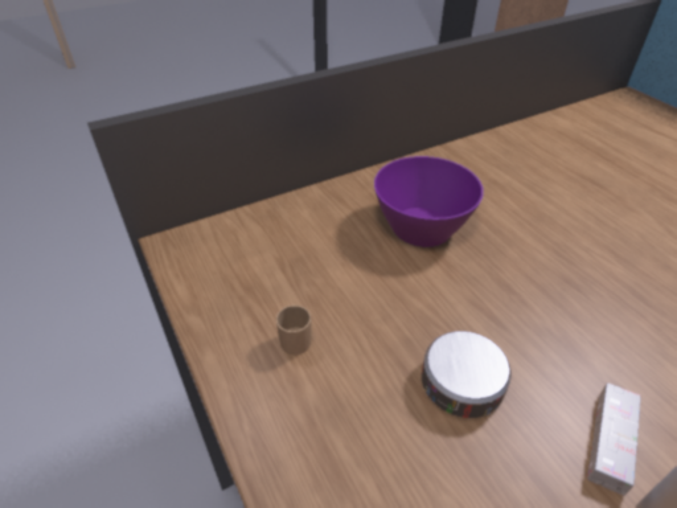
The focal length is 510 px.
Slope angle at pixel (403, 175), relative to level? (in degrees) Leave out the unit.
70

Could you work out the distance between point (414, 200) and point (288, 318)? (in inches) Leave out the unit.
11

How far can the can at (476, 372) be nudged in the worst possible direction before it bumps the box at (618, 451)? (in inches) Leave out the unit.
3

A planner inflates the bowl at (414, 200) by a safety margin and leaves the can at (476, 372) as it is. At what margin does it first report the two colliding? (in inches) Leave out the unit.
6

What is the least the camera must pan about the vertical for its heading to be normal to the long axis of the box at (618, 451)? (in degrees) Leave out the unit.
63

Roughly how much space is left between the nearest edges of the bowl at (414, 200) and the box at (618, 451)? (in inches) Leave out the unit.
9

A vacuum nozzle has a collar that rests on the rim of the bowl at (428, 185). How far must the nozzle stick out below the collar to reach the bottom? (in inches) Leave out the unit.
3

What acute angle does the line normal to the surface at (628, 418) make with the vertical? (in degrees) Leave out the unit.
0

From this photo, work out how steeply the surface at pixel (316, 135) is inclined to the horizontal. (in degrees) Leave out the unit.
90

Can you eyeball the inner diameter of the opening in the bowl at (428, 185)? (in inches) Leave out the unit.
5

